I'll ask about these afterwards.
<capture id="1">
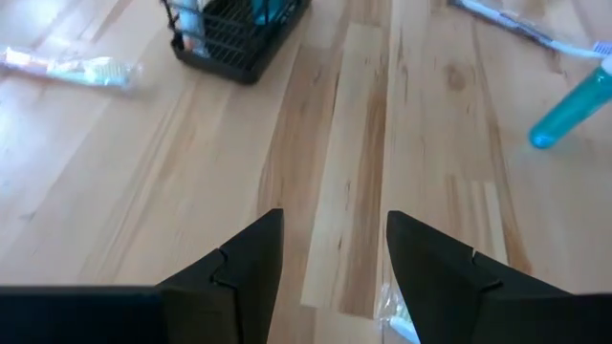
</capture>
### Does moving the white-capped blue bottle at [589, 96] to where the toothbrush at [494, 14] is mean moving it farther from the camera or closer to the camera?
farther

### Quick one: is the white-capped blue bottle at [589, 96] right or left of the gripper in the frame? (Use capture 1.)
right

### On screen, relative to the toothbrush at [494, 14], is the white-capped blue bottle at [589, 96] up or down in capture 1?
down

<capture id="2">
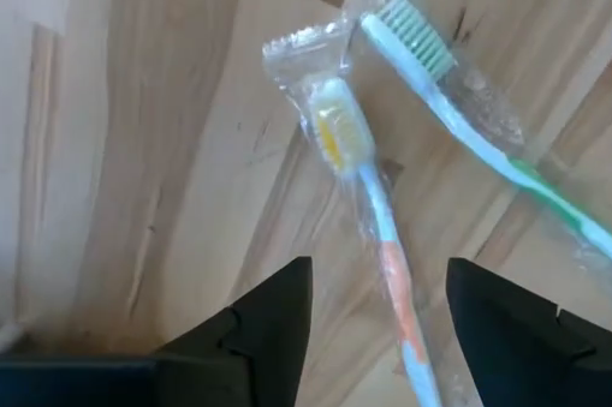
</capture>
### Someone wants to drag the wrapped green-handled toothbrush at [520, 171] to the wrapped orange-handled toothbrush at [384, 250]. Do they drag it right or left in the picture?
left

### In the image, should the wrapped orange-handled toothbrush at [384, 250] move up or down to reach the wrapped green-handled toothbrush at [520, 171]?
up

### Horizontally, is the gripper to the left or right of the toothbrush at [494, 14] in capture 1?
left

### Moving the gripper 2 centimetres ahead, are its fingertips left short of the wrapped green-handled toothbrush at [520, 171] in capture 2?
yep

